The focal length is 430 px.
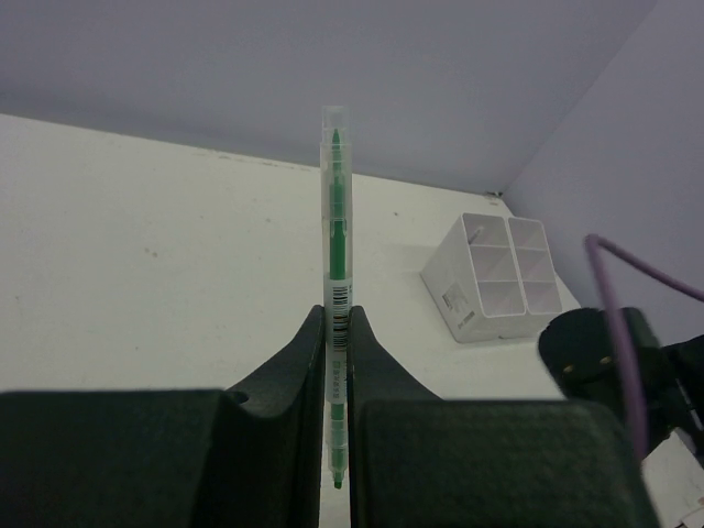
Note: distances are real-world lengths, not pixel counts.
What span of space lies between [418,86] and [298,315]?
1.614 feet

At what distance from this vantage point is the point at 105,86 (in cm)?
61.5

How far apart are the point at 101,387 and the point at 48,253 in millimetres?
175

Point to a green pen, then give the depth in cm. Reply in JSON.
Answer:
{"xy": [334, 209], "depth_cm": 12.9}

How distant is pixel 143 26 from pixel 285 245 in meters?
0.35

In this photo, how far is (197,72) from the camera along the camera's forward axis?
641mm

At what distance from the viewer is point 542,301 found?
705 mm

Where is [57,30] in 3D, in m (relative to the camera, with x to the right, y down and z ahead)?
(-0.389, -0.306, 0.548)

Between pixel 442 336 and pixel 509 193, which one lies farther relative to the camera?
pixel 509 193

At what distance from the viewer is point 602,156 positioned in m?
0.90

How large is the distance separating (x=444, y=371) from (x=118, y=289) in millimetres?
422

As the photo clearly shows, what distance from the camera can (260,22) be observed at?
61.5cm

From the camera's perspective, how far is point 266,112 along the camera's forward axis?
0.73m

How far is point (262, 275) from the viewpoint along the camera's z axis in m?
0.57

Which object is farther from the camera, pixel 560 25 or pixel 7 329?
pixel 560 25

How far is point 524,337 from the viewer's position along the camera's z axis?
722 mm

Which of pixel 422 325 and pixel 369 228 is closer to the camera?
pixel 422 325

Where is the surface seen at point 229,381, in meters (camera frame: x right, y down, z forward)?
(-0.137, 0.121, 0.453)
